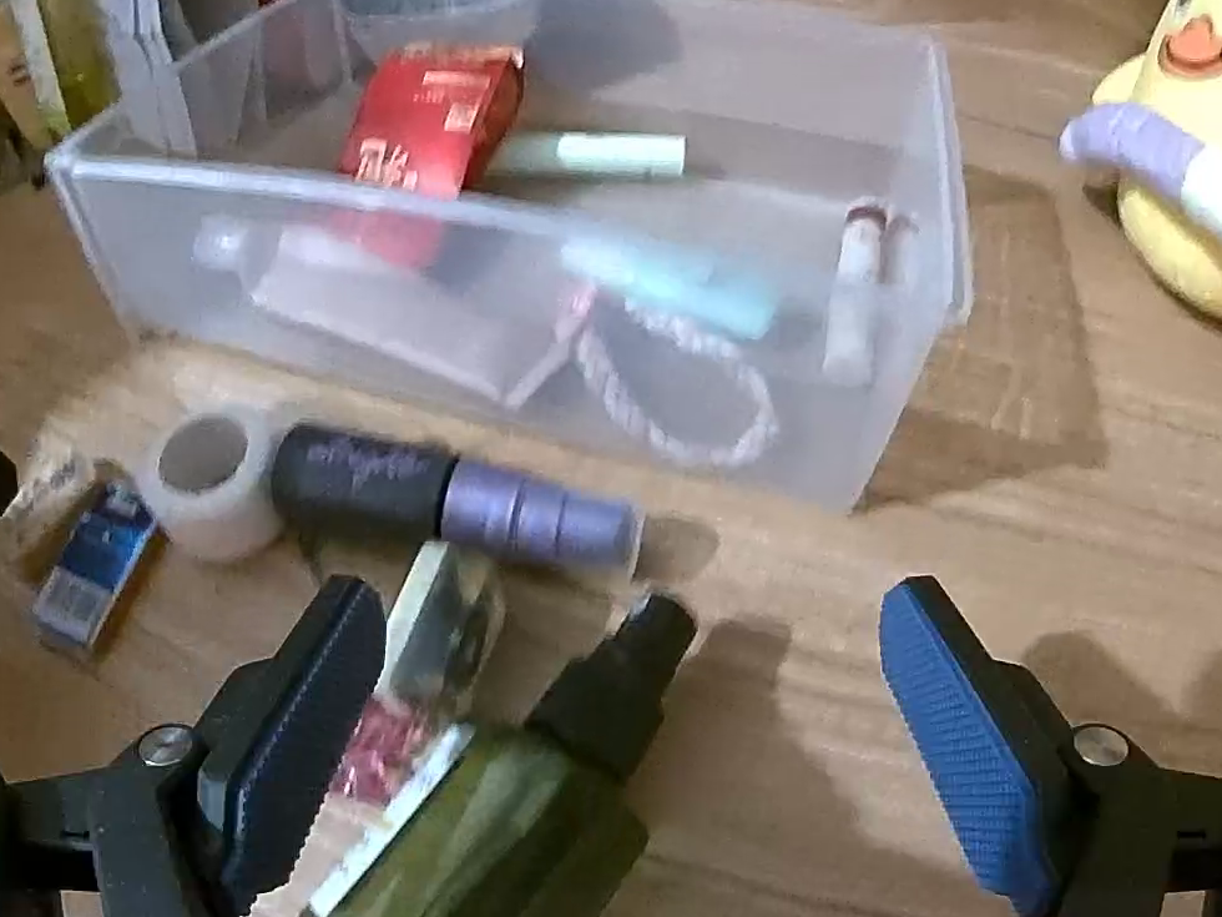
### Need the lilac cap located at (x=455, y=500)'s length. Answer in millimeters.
46 mm.

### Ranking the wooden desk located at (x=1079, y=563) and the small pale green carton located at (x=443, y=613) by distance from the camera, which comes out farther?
The wooden desk.

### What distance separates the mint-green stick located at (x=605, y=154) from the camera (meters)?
0.29 m.

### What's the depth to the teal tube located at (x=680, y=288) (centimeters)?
16 cm.

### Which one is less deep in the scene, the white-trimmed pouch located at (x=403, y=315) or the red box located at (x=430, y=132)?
The white-trimmed pouch.

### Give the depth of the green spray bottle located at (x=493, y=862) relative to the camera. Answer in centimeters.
10 cm.

